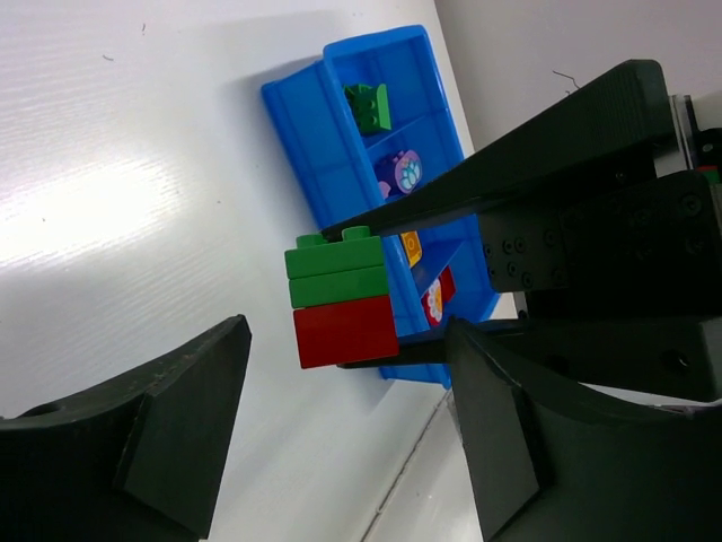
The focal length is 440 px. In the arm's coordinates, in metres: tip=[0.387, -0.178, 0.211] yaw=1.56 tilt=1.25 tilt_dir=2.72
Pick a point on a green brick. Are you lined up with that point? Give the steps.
Green brick: pixel (317, 290)
Going straight down, the gripper lands at: (345, 326)
Error right in the picture ≈ -0.013 m
Error up in the picture ≈ 0.011 m
Picture right, in the arm's axes = (cos(yaw), sin(yaw)) = (cos(1.56), sin(1.56)) = (0.011, 1.000)
Picture up, in the arm's axes = (-sin(yaw), cos(yaw)) = (-1.000, 0.011)
Move = error right × picture right + error up × picture up = -0.013 × (0.011, 1.000) + 0.011 × (-1.000, 0.011) = (-0.011, -0.013) m
Target = tip + move = (0.387, -0.178) + (-0.011, -0.013) = (0.376, -0.191) m
Length of the move = √((-0.011)² + (-0.013)²) = 0.017 m
Lined up (within 0.02 m)? 0.017 < 0.02, so yes
